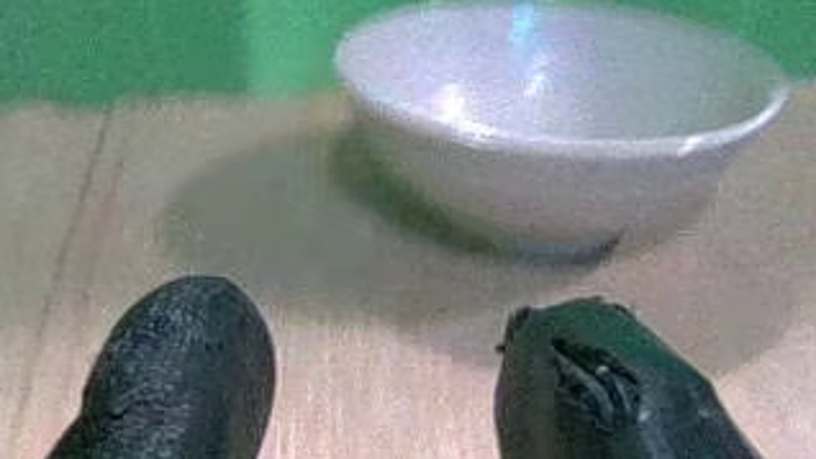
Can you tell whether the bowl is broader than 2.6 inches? Yes.
